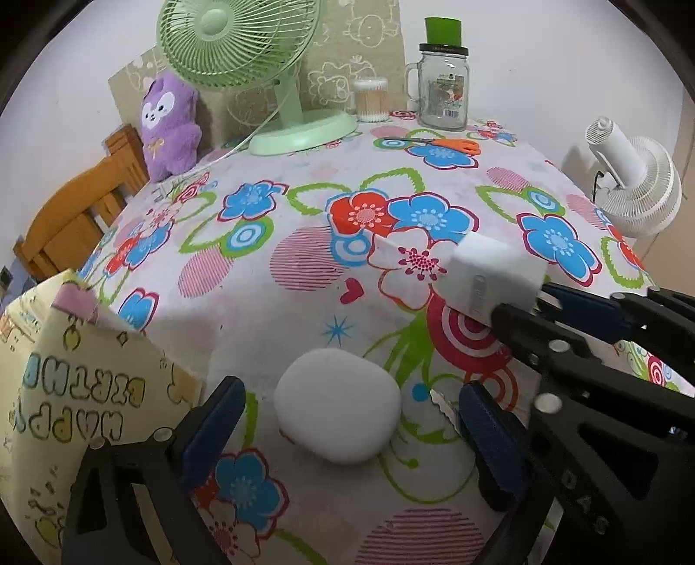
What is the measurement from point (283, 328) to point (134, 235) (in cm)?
28.9

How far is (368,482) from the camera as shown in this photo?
0.315 feet

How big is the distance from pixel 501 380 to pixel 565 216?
7.48 inches

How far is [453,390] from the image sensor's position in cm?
11.5

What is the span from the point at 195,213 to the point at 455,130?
37.1 cm

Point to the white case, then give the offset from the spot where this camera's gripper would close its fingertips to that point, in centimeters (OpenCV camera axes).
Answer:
[336,406], offset (-0.5, 0.7, -2.8)

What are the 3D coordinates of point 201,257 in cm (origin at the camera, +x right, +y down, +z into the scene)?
(-12.5, -3.9, 19.8)

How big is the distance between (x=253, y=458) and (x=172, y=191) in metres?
0.392

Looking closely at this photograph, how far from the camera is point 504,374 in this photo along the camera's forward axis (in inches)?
4.53

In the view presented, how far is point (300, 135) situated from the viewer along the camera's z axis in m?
0.305

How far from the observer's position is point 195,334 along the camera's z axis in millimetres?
152

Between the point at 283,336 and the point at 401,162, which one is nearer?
the point at 283,336

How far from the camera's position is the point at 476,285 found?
115 millimetres

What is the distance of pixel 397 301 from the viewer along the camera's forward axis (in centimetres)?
14.9

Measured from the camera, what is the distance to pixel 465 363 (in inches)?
4.80

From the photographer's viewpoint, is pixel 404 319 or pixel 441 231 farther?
pixel 441 231

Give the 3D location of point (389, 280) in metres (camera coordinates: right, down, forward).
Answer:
(0.023, -0.014, 0.158)

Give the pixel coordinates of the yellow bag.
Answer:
[87,391]

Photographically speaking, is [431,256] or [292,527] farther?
[431,256]
